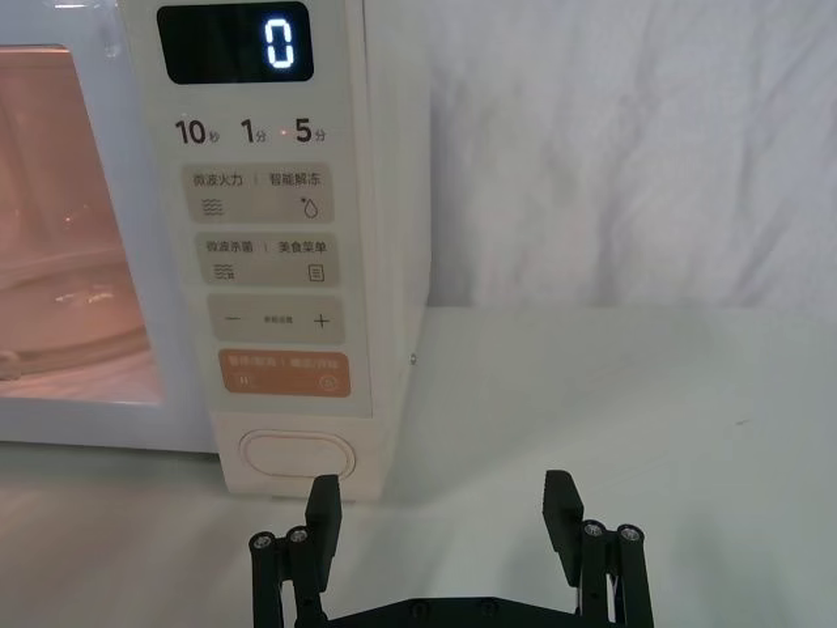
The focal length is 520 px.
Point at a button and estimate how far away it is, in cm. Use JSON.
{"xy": [297, 455], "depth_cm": 24.5}
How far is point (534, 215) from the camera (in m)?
0.533
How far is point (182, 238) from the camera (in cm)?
20.3
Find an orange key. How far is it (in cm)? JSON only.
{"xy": [284, 374], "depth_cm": 22.5}
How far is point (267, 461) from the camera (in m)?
0.248
